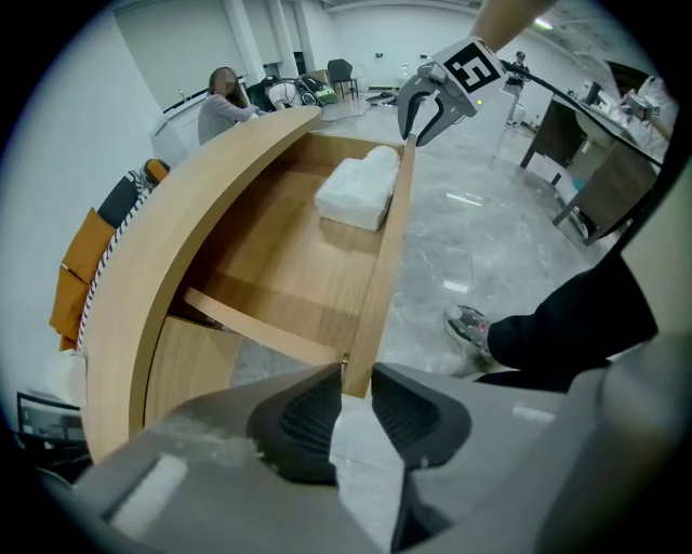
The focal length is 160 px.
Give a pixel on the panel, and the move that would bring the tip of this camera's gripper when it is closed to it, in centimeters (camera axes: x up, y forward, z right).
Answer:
[389,249], offset (7.9, 1.5, 2.3)

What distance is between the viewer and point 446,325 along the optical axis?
0.442 metres

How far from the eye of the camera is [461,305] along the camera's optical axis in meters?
0.474

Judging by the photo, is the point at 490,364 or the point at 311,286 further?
the point at 490,364

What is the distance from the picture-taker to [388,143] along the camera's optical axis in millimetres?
232

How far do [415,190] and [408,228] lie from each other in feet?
0.893

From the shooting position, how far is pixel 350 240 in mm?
187

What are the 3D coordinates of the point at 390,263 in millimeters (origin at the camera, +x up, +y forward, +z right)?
(14, 122, 31)

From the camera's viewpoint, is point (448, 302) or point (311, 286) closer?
point (311, 286)

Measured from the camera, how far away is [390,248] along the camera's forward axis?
12.5 cm

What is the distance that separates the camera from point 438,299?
1.614 feet

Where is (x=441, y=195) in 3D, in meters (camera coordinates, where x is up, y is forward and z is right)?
(0.432, 0.691, 0.452)

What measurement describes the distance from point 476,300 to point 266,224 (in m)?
0.622

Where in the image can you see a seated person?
(222, 97)

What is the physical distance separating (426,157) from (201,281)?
1.286 m

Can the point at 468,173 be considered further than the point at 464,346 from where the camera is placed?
Yes

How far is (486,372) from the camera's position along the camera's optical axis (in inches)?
14.85

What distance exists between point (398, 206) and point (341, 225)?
0.079 meters

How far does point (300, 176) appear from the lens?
24.1 centimetres
